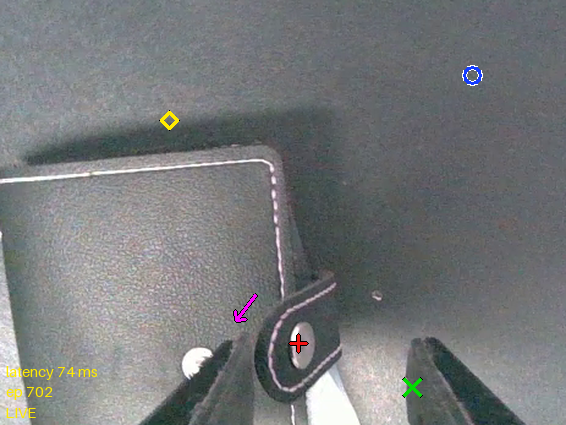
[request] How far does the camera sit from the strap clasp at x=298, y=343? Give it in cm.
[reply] 10.2 cm
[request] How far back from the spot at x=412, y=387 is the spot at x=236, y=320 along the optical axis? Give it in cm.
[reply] 2.5 cm
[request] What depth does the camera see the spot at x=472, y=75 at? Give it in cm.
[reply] 13.2 cm
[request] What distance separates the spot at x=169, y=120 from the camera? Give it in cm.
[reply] 14.0 cm
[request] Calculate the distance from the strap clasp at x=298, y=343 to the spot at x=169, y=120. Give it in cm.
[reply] 7.5 cm
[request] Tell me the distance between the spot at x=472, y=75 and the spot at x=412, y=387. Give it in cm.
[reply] 8.8 cm
